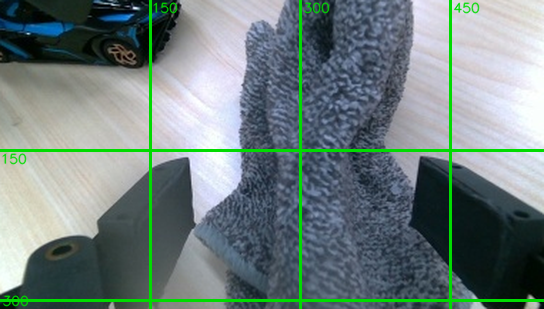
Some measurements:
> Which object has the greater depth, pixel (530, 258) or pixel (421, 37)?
Pixel (421, 37), it's more distant.
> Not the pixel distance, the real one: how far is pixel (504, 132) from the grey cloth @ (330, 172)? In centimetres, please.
~12.9 centimeters
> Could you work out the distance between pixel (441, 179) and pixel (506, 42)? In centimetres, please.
Close to 15.8 centimeters.
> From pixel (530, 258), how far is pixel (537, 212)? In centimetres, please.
0.9 centimeters
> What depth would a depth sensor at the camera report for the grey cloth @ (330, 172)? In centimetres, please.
Somewhere near 7.7 centimeters.
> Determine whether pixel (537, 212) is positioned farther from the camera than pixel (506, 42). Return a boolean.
false
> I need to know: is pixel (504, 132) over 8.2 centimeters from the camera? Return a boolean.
true
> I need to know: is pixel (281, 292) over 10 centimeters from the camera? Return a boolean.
false
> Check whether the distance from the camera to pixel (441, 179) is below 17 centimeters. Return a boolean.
true
